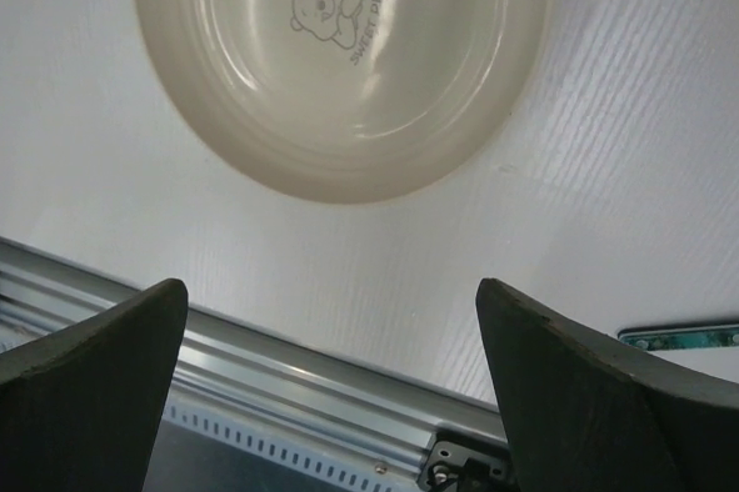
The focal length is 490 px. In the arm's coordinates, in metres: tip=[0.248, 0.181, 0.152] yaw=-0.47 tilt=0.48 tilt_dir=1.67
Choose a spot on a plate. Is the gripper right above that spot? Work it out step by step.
Plate: at (344, 54)
Going straight down, the gripper lands at: (401, 146)
Offset right in the image ≈ -0.032 m
Offset up in the image ≈ 0.048 m
Image right, in the arm's axes = (cos(yaw), sin(yaw)) = (cos(-0.47), sin(-0.47)) = (0.892, -0.453)
Image up, in the arm's axes = (-sin(yaw), cos(yaw)) = (0.453, 0.892)
Move = offset right · image right + offset up · image up = -0.032 · (0.892, -0.453) + 0.048 · (0.453, 0.892) = (-0.007, 0.057) m
New position = tip + move = (0.248, 0.181) + (-0.007, 0.057) = (0.241, 0.238) m
Length of the move = √((-0.007)² + 0.057²) = 0.057 m
Lined up (within 0.02 m)? 0.057 ≥ 0.02, so no
